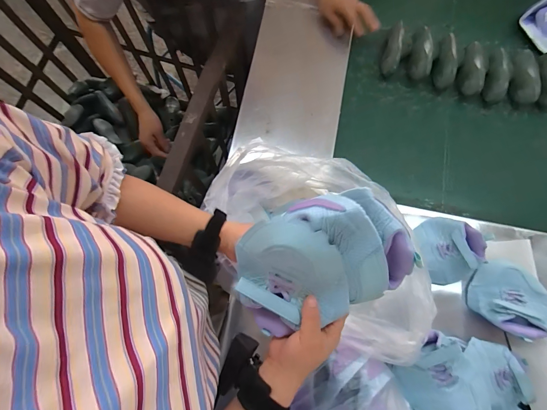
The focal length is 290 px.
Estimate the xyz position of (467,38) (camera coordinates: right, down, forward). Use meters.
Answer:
(0.599, -0.516, 0.889)

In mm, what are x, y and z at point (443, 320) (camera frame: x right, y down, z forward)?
(376, 257, 637)

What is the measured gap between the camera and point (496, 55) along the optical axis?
778 millimetres

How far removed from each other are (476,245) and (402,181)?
215 mm

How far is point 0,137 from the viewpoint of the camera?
21.6 centimetres

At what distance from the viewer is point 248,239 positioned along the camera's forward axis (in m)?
0.342

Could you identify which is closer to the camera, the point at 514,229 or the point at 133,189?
the point at 133,189

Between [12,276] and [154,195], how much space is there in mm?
221

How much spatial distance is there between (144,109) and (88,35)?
204mm

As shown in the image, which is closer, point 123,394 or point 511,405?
point 123,394

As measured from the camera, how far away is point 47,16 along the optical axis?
0.928 meters

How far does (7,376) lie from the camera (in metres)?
0.158

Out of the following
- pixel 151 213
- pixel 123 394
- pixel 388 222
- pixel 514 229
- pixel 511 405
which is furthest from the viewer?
pixel 514 229

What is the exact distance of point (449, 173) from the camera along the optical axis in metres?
0.737

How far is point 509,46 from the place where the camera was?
888 mm

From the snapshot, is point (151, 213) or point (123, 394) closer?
point (123, 394)

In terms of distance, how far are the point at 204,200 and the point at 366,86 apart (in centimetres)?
54.1

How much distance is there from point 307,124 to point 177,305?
0.554 m

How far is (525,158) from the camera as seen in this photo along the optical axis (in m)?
0.755

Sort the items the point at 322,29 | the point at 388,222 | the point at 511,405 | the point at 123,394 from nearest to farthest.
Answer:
the point at 123,394 < the point at 388,222 < the point at 511,405 < the point at 322,29

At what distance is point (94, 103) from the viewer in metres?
1.133

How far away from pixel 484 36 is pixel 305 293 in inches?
40.50

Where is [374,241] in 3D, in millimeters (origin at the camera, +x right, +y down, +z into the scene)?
(110, 40, 313)
